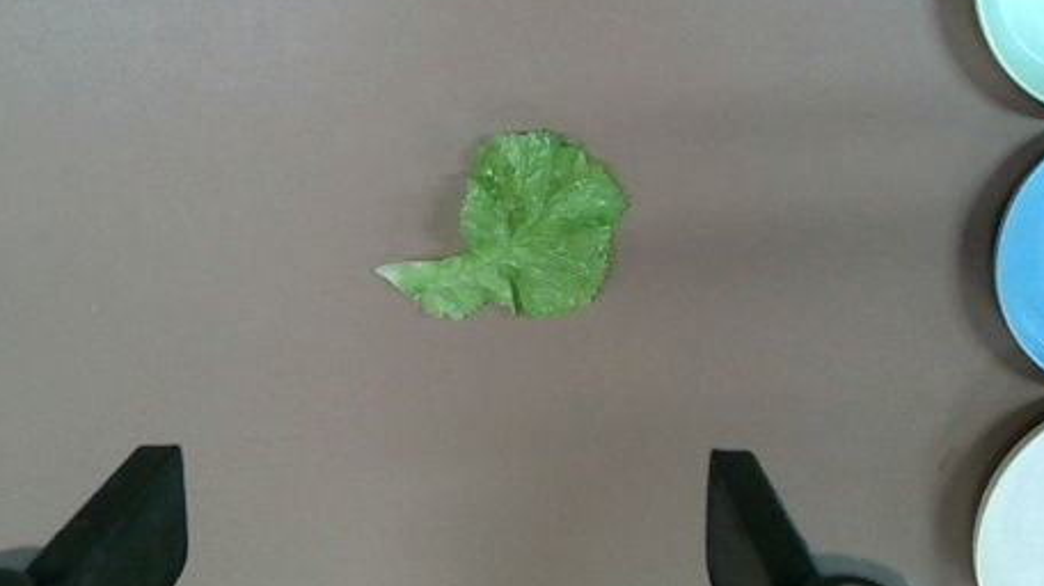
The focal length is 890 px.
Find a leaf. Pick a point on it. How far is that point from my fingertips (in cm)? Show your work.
Where the fingertips would meet: at (446, 500), depth ≈ 16.4 cm
Leaf: at (543, 211), depth ≈ 60.1 cm
Forward = object depth − fingertip depth = 60.1 − 16.4 = 43.7 cm
Right of the fingertips ≈ 3.9 cm
Down from the fingertips ≈ -3.1 cm
Distance = √(forward² + right² + down²) = √(43.7² + 3.9² + (-3.1)²) = 44.0 cm
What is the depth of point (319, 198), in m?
0.60
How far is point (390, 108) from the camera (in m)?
0.60
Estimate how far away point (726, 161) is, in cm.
61.4
